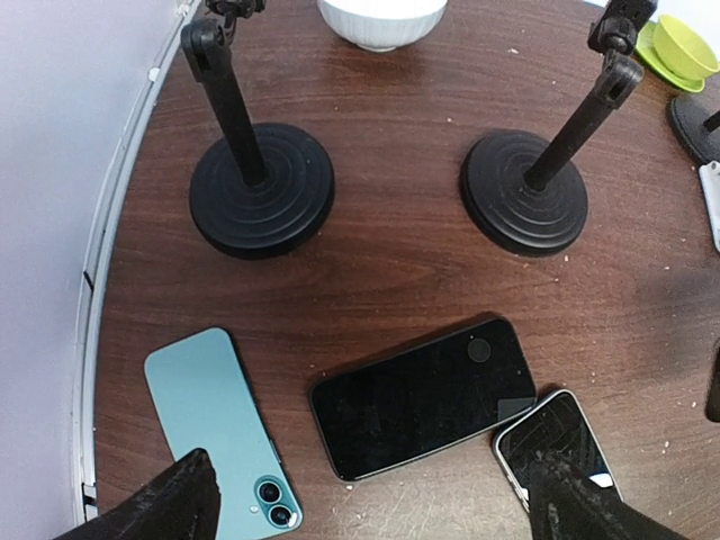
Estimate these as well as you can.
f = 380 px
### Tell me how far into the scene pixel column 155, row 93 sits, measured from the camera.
30.2cm

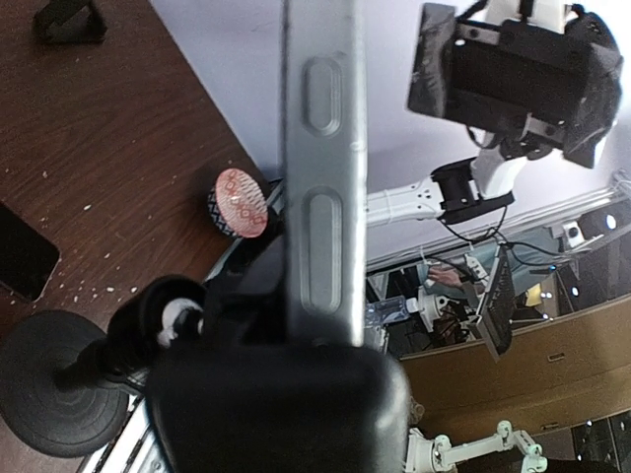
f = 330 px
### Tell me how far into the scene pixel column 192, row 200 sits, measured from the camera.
49.0cm

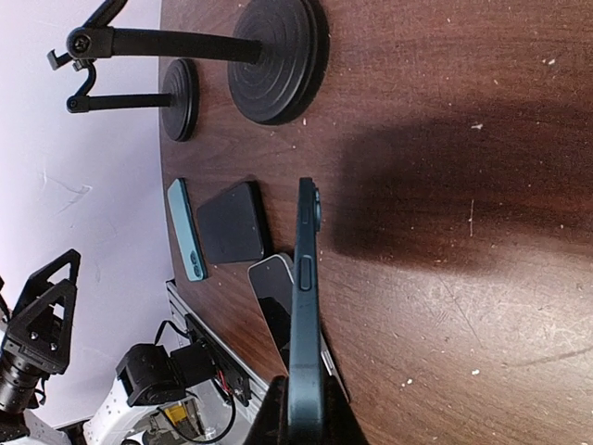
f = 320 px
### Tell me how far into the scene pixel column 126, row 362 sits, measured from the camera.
36.7cm

